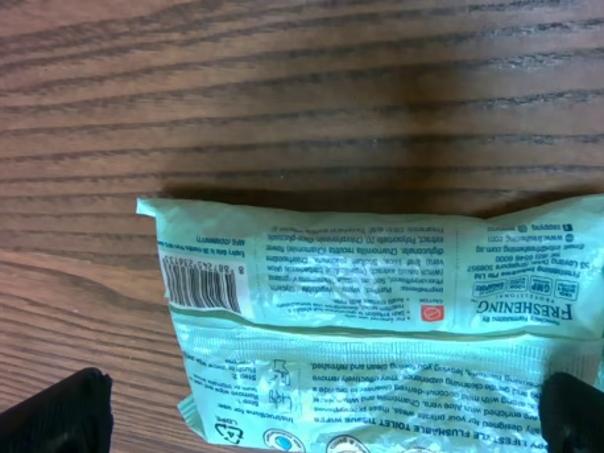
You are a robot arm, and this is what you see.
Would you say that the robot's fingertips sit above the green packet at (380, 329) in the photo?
no
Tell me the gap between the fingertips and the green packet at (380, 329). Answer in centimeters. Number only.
1.9
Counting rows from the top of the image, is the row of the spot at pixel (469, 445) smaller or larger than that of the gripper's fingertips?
larger
